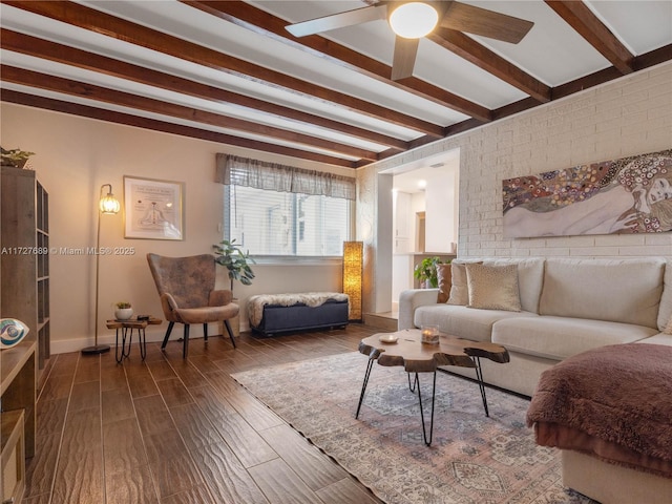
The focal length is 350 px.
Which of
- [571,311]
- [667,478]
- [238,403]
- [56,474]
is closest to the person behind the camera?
[667,478]

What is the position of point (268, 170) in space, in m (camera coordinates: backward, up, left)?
(-4.82, 1.12, 0.93)

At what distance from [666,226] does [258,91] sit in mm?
3533

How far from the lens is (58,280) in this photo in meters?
3.59

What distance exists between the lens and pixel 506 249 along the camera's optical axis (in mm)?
3586

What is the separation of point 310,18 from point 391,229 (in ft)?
11.2

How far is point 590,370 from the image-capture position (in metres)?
1.41

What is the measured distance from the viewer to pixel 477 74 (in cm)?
304

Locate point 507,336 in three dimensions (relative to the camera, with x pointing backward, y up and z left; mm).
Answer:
(-2512, -607, -1234)

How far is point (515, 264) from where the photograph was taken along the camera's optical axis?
10.6 feet

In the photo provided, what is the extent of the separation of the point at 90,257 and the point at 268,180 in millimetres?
2265

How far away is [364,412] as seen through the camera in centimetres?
219

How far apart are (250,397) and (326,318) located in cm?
229

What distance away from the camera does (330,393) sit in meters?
2.51

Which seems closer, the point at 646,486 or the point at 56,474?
the point at 646,486

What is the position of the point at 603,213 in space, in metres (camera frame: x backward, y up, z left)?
(-2.88, 0.32, -2.20)

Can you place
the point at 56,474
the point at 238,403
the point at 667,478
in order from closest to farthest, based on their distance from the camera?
the point at 667,478, the point at 56,474, the point at 238,403

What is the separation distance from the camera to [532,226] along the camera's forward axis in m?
3.33

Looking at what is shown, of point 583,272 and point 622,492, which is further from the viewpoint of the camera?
point 583,272

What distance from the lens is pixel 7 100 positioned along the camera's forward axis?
3334 millimetres

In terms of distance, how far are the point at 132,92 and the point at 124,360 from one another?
2.59 m

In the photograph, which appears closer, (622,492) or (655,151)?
(622,492)

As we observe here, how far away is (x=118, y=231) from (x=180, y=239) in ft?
2.11
